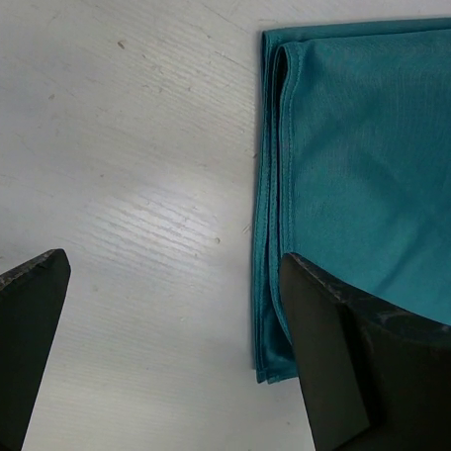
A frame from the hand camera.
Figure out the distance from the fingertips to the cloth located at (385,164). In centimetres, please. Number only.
17.1

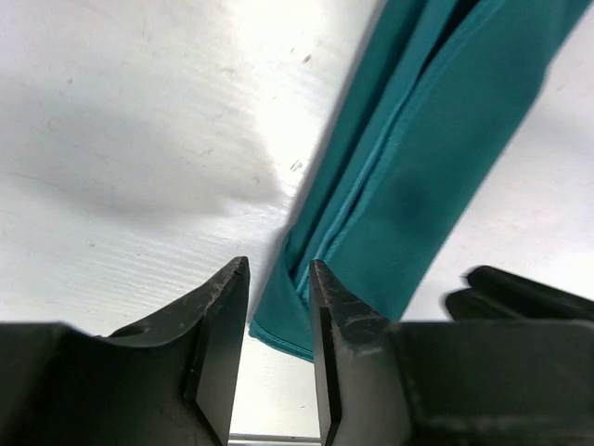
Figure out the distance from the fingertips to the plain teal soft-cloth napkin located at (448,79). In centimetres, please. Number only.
10.7

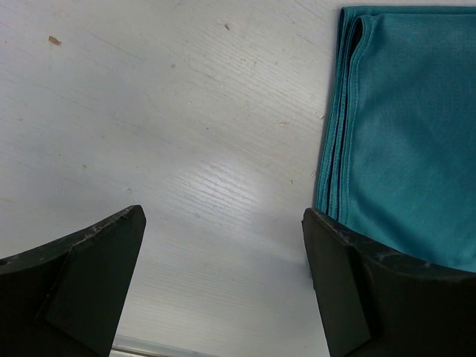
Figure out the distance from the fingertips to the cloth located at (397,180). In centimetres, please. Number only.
18.1

